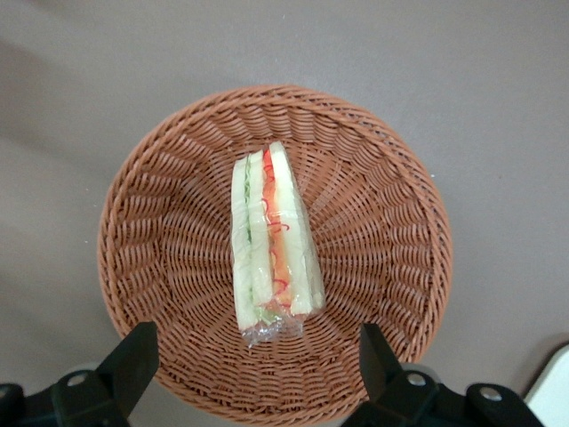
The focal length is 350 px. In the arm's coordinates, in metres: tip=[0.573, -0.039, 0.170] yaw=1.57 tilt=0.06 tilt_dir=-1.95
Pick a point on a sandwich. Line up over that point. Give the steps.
Sandwich: pixel (269, 245)
Spot straight below the gripper: (270, 292)
Error right in the picture ≈ -0.003 m
Error up in the picture ≈ 0.025 m
Picture right, in the arm's axes = (cos(yaw), sin(yaw)) = (cos(1.57), sin(1.57)) = (0.001, 1.000)
Picture up, in the arm's axes = (-sin(yaw), cos(yaw)) = (-1.000, 0.001)
Move = error right × picture right + error up × picture up = -0.003 × (0.001, 1.000) + 0.025 × (-1.000, 0.001) = (-0.025, -0.003) m
New position = tip + move = (0.573, -0.039) + (-0.025, -0.003) = (0.548, -0.042) m
Distance to move = √((-0.025)² + (-0.003)²) = 0.025 m
Lined up before moving (within 0.02 m)? 0.025 ≥ 0.02, so no
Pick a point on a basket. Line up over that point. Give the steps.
Basket: pixel (373, 177)
Spot straight below the gripper: (270, 292)
Error right in the picture ≈ 0.080 m
Error up in the picture ≈ 0.067 m
Picture right, in the arm's axes = (cos(yaw), sin(yaw)) = (cos(1.57), sin(1.57)) = (0.001, 1.000)
Picture up, in the arm's axes = (-sin(yaw), cos(yaw)) = (-1.000, 0.001)
Move = error right × picture right + error up × picture up = 0.080 × (0.001, 1.000) + 0.067 × (-1.000, 0.001) = (-0.067, 0.080) m
New position = tip + move = (0.573, -0.039) + (-0.067, 0.080) = (0.506, 0.041) m
Distance to move = √((-0.067)² + 0.080²) = 0.104 m
Lined up before moving (within 0.02 m)? 0.104 ≥ 0.02, so no
